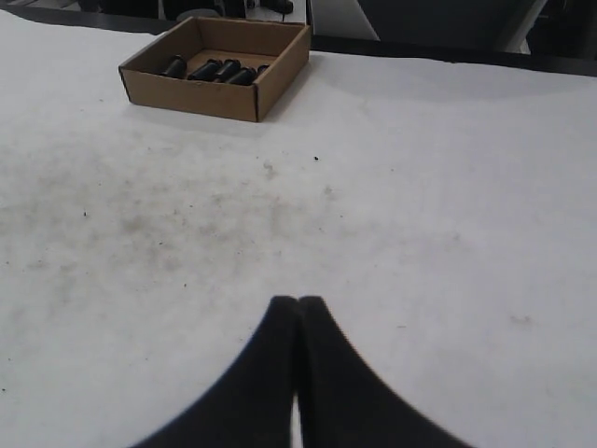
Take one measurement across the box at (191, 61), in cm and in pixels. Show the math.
Real size ≈ 17.3 cm
Edge pixels: (134, 54), (297, 75)
Size in pixels = √((297 − 134)² + (75 − 54)²) = 164 px
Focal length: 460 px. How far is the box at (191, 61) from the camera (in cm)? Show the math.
Distance from the camera = focal length × real size / size in pixels = 460 × 17.3 / 164 = 48.5 cm
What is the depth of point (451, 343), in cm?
25.6
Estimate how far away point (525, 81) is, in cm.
48.8
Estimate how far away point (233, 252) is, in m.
0.318
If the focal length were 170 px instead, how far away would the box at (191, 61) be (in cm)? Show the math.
Distance from the camera = focal length × real size / size in pixels = 170 × 17.3 / 164 = 17.9 cm
